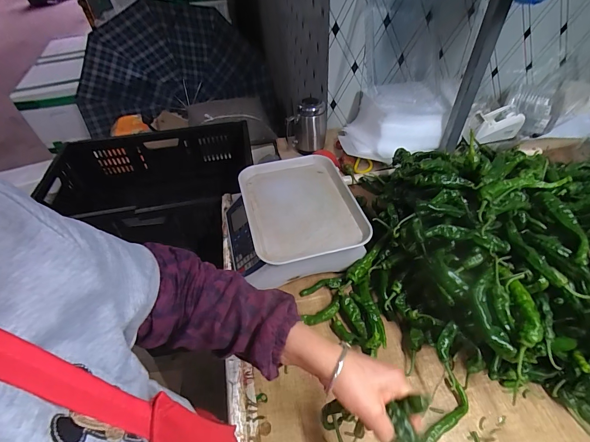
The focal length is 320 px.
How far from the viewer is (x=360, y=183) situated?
2.738 feet

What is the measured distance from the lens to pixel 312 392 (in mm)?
501

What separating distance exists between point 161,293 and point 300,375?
0.295m

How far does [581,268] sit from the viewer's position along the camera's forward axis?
0.430 m

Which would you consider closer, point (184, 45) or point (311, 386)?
point (311, 386)

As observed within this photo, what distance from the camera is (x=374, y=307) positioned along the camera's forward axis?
57.6 centimetres

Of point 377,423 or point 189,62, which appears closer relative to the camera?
point 377,423

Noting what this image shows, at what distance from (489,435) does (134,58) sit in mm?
2325

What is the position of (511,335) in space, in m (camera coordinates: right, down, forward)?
(0.290, 0.154, 0.431)

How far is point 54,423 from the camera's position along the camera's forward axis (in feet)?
0.544

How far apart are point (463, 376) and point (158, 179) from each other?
3.778 ft

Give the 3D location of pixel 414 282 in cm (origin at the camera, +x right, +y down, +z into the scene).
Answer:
(21.8, 11.3, 58.7)

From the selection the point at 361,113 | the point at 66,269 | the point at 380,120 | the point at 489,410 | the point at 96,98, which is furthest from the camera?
the point at 96,98

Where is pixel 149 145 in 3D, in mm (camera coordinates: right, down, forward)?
(-520, -268, 1145)

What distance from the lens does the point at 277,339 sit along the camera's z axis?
1.153 ft

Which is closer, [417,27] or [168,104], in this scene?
[417,27]

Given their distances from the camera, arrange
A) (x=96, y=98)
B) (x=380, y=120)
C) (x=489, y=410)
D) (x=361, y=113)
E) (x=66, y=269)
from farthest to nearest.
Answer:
(x=96, y=98), (x=361, y=113), (x=380, y=120), (x=489, y=410), (x=66, y=269)

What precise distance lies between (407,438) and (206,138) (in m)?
1.075

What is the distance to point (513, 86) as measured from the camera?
1.044 metres

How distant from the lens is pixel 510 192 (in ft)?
1.740

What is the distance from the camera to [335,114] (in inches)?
38.90

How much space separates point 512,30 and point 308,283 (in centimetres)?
91.6

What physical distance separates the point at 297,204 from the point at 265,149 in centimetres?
69.9
